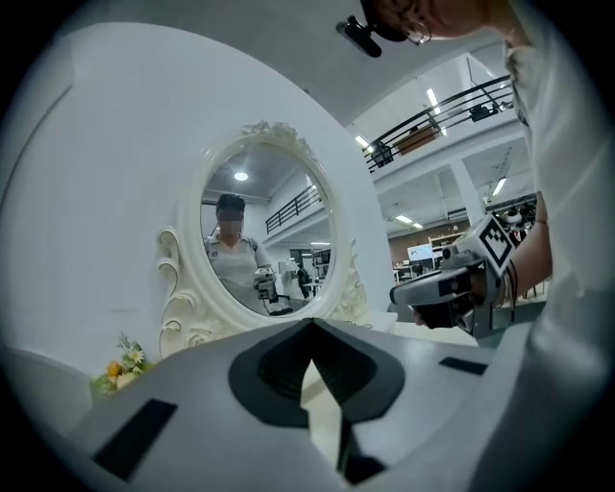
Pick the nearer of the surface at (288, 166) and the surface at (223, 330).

The surface at (223, 330)

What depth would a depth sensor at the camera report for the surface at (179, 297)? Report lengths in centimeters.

21.0 cm

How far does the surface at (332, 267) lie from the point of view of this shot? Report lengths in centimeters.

52.5 cm

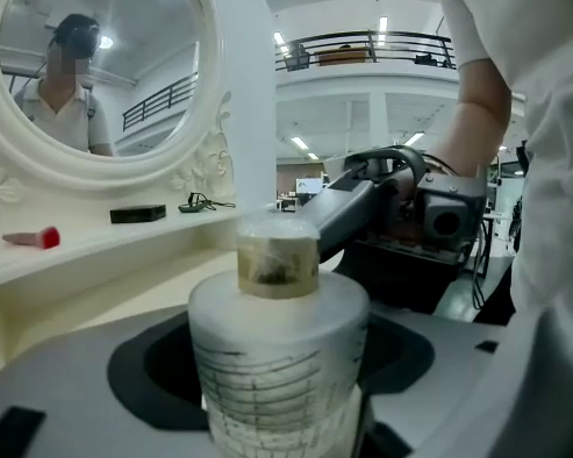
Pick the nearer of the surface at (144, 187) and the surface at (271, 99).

The surface at (144, 187)

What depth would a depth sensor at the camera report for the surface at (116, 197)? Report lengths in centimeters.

19.2 cm

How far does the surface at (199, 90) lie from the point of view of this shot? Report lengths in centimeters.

33.4 cm

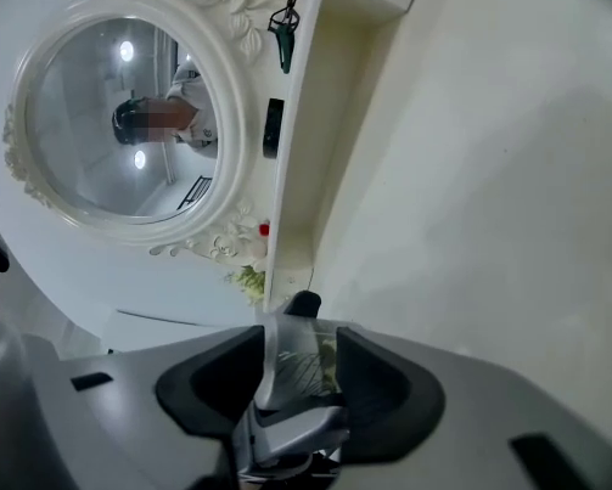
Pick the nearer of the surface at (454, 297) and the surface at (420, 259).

The surface at (454, 297)

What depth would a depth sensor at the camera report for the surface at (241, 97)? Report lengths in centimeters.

20.1 cm

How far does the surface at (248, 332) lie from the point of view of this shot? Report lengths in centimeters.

8.6 cm

